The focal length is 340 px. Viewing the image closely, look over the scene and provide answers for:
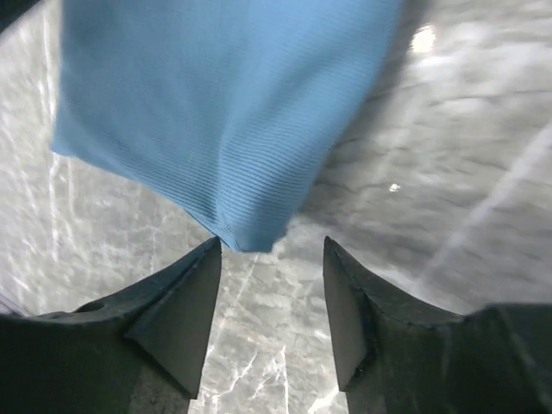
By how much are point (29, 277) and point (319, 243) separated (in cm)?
40.1

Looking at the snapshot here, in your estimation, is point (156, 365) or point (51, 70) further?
point (51, 70)

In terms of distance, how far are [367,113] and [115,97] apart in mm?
127

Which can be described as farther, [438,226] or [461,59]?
[438,226]

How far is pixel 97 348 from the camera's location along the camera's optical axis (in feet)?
0.174

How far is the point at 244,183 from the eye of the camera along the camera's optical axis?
0.463 ft

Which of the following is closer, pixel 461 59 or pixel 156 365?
pixel 156 365

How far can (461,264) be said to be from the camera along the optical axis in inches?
5.44

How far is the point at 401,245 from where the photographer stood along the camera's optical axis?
0.489 ft

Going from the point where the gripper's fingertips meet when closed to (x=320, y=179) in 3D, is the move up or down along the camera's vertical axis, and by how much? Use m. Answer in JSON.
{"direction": "up", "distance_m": 0.030}

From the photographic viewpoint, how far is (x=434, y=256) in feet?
0.470

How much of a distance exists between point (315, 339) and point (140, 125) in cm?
15.0

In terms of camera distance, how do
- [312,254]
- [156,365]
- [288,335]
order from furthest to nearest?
[288,335] → [312,254] → [156,365]

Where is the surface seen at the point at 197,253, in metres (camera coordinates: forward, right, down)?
(0.125, -0.032, 0.018)

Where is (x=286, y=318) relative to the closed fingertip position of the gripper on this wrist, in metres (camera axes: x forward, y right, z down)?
(0.050, 0.008, 0.048)

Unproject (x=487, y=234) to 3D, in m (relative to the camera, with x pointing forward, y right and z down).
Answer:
(0.130, 0.079, 0.011)

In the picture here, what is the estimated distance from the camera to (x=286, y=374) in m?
0.215

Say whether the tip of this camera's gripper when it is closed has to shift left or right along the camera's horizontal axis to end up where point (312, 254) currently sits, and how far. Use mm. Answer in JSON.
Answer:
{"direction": "right", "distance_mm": 21}

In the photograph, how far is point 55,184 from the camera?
29.7 cm

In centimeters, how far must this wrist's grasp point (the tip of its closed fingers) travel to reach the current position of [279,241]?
3.5

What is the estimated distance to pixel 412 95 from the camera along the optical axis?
5.07 inches

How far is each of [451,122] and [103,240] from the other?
271mm

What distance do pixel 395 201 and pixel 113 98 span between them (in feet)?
0.487

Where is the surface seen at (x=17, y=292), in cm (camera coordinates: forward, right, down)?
(44.2, -34.9, 11.5)

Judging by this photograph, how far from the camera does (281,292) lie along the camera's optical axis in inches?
7.69

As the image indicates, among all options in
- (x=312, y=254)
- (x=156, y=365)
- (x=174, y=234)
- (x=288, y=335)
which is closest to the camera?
(x=156, y=365)

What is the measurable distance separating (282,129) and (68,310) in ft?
1.180
